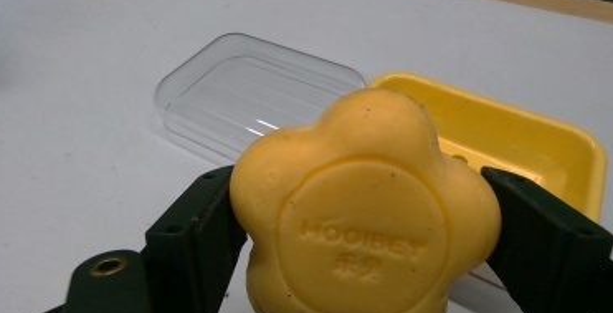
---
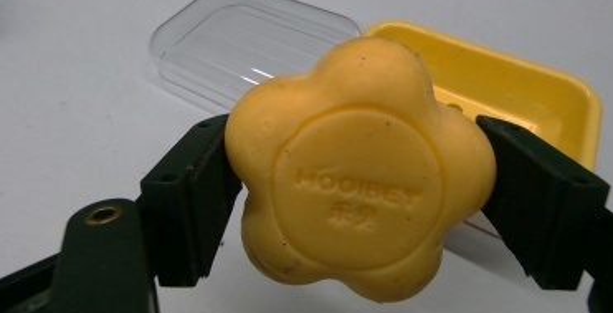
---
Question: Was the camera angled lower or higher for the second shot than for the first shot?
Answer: lower

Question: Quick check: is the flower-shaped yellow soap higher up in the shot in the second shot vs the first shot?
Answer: yes

